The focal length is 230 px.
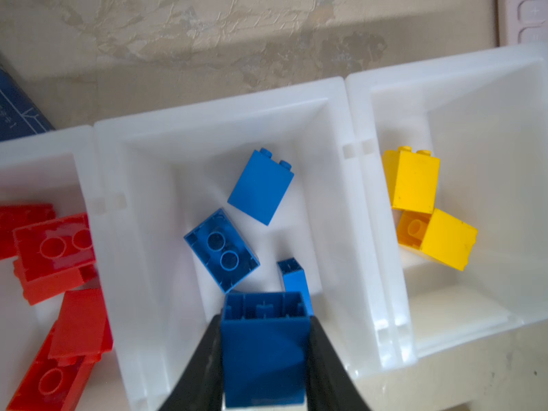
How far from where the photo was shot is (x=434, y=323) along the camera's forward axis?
168mm

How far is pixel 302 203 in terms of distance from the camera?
0.186 m

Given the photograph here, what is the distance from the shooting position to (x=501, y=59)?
0.118m

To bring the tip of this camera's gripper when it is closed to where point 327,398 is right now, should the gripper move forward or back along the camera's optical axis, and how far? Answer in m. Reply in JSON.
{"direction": "back", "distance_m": 0.031}

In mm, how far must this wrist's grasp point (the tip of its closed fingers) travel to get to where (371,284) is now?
58

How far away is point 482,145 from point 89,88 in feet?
0.969

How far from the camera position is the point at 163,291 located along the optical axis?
11.6cm

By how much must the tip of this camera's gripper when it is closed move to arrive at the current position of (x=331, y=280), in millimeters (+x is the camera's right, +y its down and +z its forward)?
(43, 1, 69)

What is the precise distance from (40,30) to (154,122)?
6.37 inches

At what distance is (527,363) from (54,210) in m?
0.418

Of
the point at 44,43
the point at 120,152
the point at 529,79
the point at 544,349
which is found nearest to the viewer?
the point at 120,152

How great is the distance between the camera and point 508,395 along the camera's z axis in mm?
217

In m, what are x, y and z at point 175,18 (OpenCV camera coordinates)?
(-0.077, -0.137, 0.175)

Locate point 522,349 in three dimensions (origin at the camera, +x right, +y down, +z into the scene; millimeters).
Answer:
(226, 122, 217)

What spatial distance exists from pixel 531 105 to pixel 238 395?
21.0 centimetres

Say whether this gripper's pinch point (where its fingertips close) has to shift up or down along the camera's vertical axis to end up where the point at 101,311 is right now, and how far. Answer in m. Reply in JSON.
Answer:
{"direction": "down", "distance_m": 0.019}

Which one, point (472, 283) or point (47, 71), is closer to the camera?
point (47, 71)

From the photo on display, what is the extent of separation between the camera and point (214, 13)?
0.585 ft

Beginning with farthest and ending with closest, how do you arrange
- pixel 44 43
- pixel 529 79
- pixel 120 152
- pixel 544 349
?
1. pixel 544 349
2. pixel 44 43
3. pixel 529 79
4. pixel 120 152

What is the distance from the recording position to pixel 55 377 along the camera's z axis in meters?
0.151

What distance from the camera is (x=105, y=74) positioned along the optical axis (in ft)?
0.562

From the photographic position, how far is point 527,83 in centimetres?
13.4

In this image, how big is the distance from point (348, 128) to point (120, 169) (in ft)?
0.352

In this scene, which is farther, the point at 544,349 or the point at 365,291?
the point at 544,349

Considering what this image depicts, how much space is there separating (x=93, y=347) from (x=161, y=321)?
0.084 m

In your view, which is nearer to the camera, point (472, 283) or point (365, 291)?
point (365, 291)

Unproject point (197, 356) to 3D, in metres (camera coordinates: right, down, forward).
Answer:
(-0.024, 0.043, 0.071)
